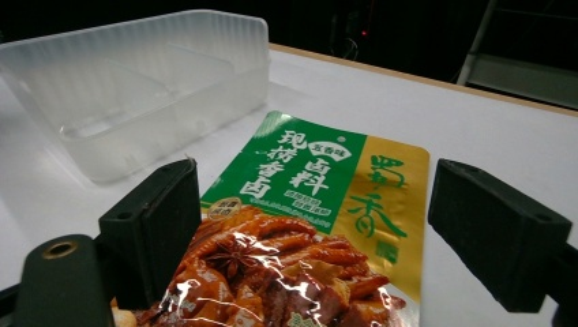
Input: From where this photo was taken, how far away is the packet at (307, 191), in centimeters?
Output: 22.4
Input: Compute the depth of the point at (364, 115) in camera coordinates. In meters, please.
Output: 0.347
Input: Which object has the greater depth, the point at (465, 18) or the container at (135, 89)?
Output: point at (465, 18)
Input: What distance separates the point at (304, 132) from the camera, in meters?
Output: 0.294
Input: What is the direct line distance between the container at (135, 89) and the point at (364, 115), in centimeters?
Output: 25.1
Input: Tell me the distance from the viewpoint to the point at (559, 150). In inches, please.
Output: 11.4
